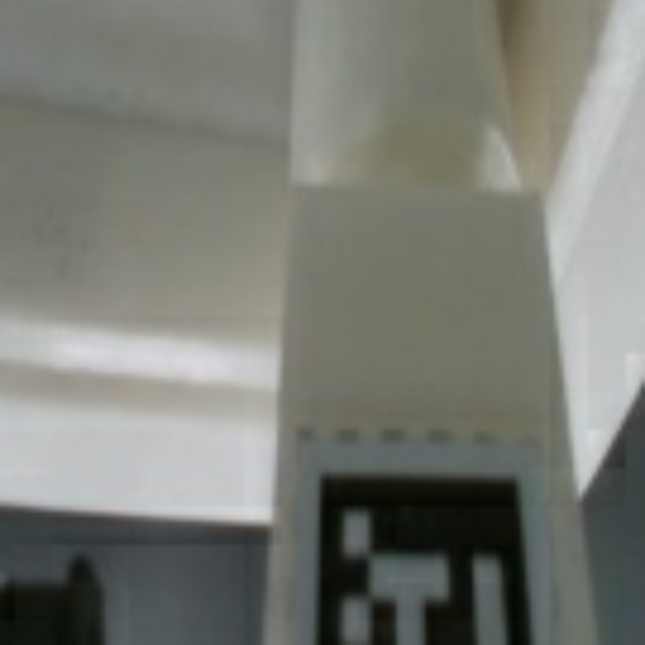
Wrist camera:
| camera-to-spot at (312, 375) distance | 8.4 centimetres |
| the spot at (599, 241) distance from lens | 10.8 centimetres |
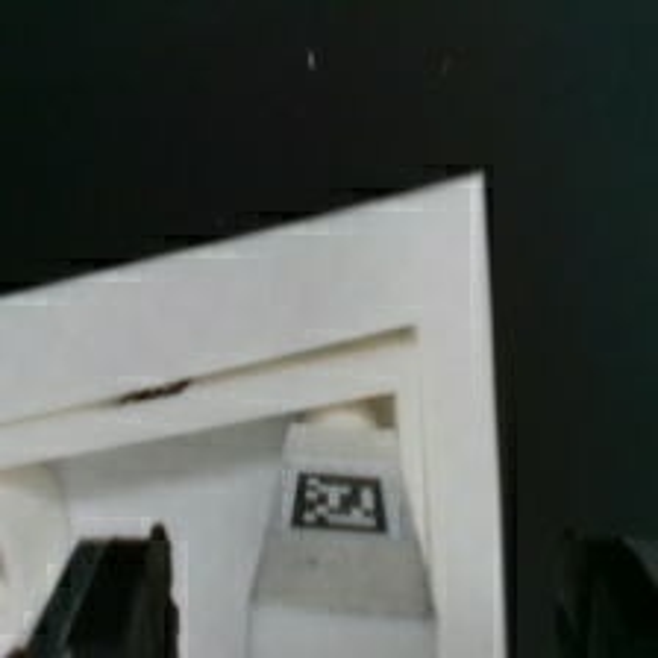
| camera-to-spot at (624, 530) distance | 16.3 centimetres |
| the spot at (489, 95) distance from lens | 15.3 centimetres |
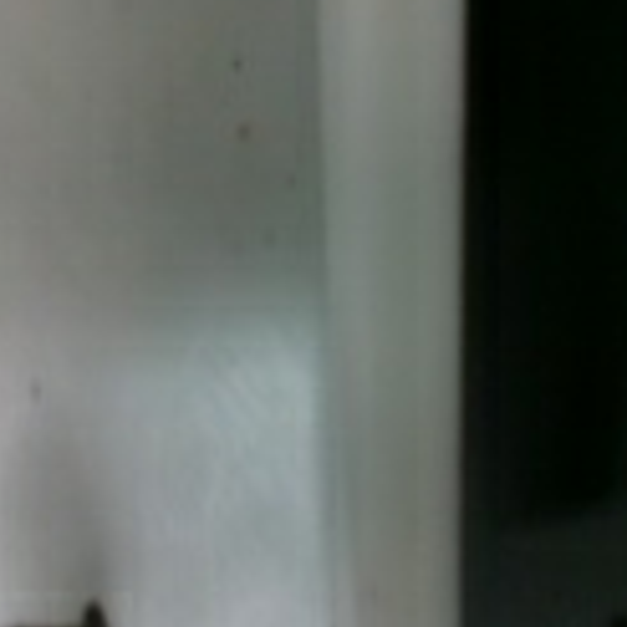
| camera-to-spot at (22, 338) distance | 8.8 centimetres |
| the spot at (84, 425) distance from lens | 9.1 centimetres |
